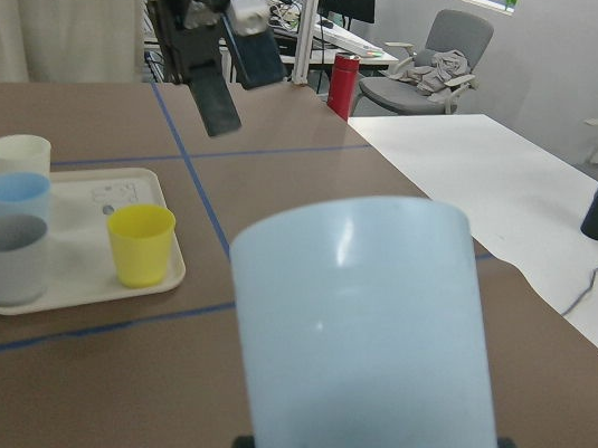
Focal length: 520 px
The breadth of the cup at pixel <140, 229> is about 2.6 inches.
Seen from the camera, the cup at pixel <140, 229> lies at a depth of 25.2 inches.
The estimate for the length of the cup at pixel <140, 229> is 3.9 inches.
